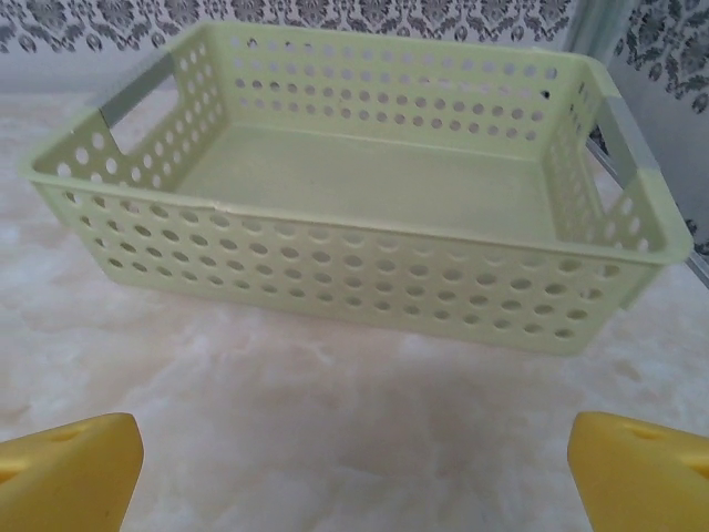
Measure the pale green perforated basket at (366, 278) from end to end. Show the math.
Real size ≈ 28.8 cm
Opposite edges: (66, 127), (681, 222)
Size in the image = √((681 − 66)² + (222 − 127)²) = 622 px
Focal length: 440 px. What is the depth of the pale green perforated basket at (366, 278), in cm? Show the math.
Distance from the camera = focal length × real size / size in the image = 440 × 28.8 / 622 = 20.4 cm
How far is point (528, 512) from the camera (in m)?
0.177
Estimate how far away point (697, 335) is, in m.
0.239
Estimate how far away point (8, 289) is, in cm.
25.2
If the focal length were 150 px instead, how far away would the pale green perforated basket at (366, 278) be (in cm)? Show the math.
Distance from the camera = focal length × real size / size in the image = 150 × 28.8 / 622 = 6.9 cm
